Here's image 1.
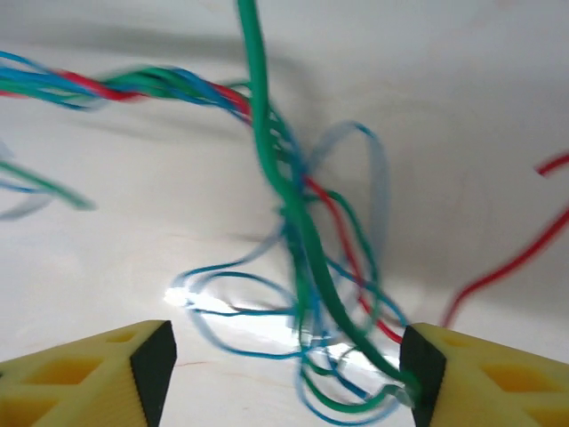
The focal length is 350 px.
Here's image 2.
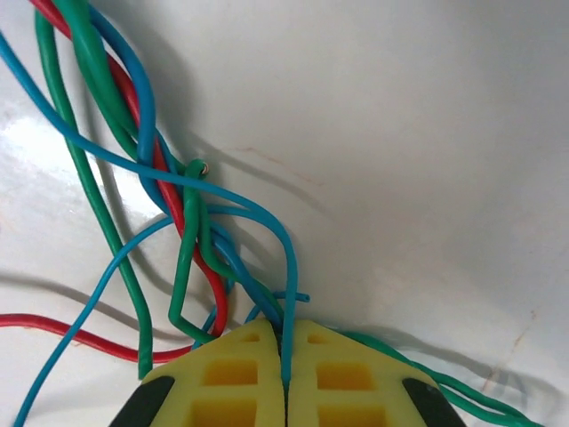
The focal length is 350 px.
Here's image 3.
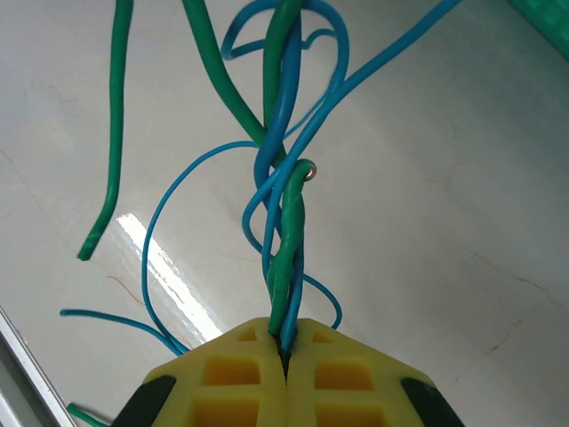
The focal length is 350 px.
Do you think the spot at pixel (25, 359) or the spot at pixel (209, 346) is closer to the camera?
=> In the comparison between the spot at pixel (25, 359) and the spot at pixel (209, 346), the closer to the camera is the spot at pixel (209, 346).
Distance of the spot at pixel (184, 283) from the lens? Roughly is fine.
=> The camera sees the spot at pixel (184, 283) at a depth of 19 centimetres.
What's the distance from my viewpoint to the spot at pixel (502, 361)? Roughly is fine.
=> The distance from the camera to the spot at pixel (502, 361) comes out to 16 centimetres.
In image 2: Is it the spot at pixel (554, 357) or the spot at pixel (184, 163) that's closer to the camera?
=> Between the spot at pixel (554, 357) and the spot at pixel (184, 163), the lens is nearest to the spot at pixel (184, 163).
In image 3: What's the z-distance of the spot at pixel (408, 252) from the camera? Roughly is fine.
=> From where the picture was taken, the spot at pixel (408, 252) is about 17 centimetres away.
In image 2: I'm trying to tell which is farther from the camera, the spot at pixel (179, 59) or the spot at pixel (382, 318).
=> Comparing the spot at pixel (382, 318) and the spot at pixel (179, 59), the more distant object is the spot at pixel (382, 318).
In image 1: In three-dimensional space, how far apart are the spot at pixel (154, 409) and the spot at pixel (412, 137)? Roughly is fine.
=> The estimated distance from the spot at pixel (412, 137) to the spot at pixel (154, 409) is 13 centimetres.
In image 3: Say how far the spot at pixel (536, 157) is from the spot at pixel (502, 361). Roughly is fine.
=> Measured in 3D, the distance from the spot at pixel (536, 157) to the spot at pixel (502, 361) is 10 centimetres.
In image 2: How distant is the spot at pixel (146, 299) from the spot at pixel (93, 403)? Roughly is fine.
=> The distance of the spot at pixel (93, 403) from the spot at pixel (146, 299) is about 4 centimetres.
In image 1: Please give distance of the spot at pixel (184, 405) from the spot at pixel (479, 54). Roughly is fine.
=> The Euclidean distance from the spot at pixel (184, 405) to the spot at pixel (479, 54) measures 21 centimetres.
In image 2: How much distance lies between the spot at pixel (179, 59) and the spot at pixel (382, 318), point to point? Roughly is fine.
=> The estimated distance from the spot at pixel (382, 318) to the spot at pixel (179, 59) is 8 centimetres.
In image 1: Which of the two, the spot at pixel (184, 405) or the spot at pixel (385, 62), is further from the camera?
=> Between the spot at pixel (385, 62) and the spot at pixel (184, 405), the one that lies farther from the camera is the spot at pixel (184, 405).
